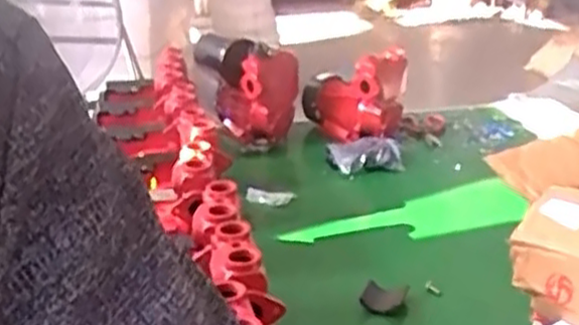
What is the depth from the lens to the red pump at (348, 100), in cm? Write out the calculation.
Opposite edges: (302, 93), (403, 92)
Actual size across the view ≈ 24.2 cm
Size in pixels = √((403 - 302)² + (93 - 92)²) = 101 px
Focal length ≈ 760 px
Distance from the camera = focal length · actual size / size in pixels = 760 · 24.2 / 101 = 182.1 cm
